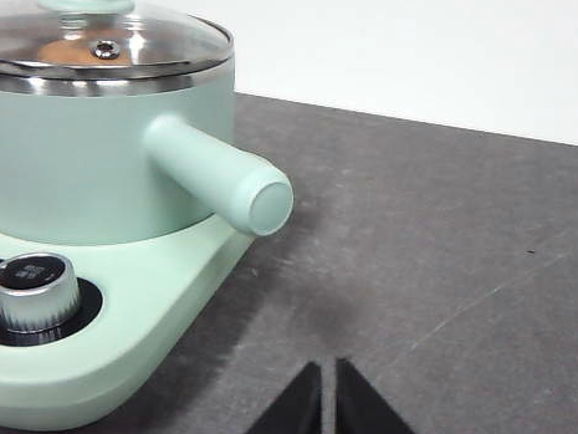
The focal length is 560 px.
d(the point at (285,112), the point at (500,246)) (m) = 0.347
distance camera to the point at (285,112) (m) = 0.699
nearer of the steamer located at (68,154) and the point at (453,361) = steamer located at (68,154)
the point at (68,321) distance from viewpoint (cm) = 24.5
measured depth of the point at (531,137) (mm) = 679
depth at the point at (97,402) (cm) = 23.3
